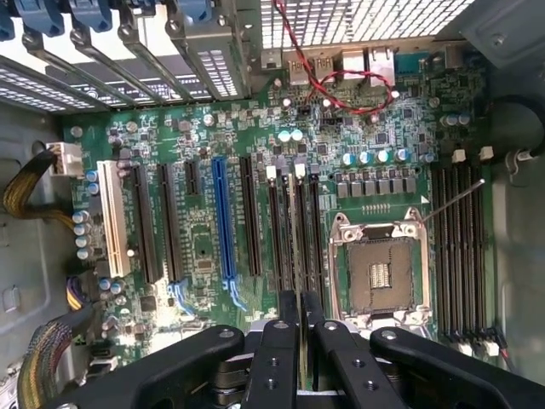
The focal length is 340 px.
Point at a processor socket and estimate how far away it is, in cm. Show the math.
Position in the image: (375, 273)
Edge pixels: (328, 270), (427, 265)
Apparent size = sqrt((427 - 328)^2 + (270 - 265)^2) = 99 px
True size: about 7.8 cm
Depth = focal length * true size / apparent size = 340 * 7.8 / 99 = 26.8 cm
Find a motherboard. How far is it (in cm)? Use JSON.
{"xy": [214, 128], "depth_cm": 25.5}
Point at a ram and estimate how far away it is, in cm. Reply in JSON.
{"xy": [295, 244], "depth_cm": 25.5}
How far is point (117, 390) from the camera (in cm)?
7.4
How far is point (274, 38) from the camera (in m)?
0.199
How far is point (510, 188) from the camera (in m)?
0.244
